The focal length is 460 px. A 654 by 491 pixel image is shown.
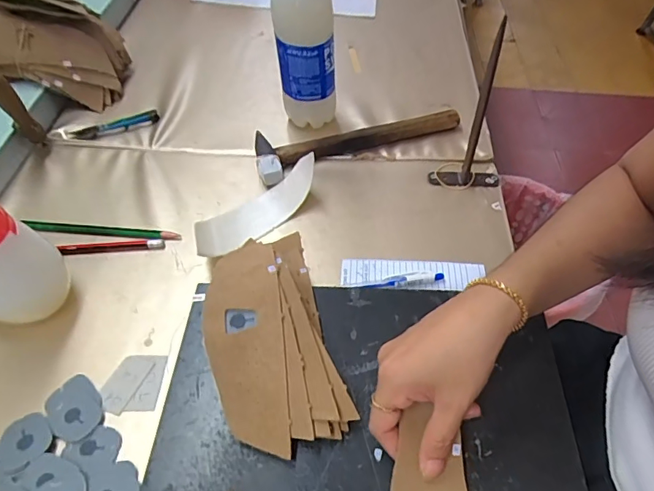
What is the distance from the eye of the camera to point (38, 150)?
55.9cm

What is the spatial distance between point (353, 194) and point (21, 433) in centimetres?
35.6

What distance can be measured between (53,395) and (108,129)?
1.083 ft

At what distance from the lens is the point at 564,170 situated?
5.406 feet

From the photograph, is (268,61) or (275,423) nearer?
(275,423)

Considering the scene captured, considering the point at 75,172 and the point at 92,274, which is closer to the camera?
the point at 92,274

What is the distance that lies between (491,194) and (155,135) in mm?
401

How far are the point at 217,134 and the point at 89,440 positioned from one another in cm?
36.2

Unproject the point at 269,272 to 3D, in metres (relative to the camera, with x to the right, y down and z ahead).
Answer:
(-0.043, 0.022, 0.377)

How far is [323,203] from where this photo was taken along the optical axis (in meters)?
0.508

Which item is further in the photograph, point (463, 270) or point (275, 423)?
point (463, 270)

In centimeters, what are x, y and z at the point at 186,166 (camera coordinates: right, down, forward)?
(-15.5, -8.7, 55.0)

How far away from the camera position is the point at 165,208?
20.01 inches

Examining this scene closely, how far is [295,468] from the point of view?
0.315m

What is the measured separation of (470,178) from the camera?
518 mm

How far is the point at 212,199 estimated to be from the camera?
51.4 centimetres

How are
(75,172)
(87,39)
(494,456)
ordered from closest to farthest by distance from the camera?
(494,456) → (75,172) → (87,39)

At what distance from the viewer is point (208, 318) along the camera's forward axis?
34.6 centimetres

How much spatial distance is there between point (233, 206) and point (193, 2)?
0.452 m

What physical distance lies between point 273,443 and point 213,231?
22.0cm

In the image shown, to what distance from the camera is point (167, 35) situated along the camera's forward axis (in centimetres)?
70.6

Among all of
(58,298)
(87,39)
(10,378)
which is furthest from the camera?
(87,39)

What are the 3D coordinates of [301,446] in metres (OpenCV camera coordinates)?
(-0.017, 0.142, 0.322)
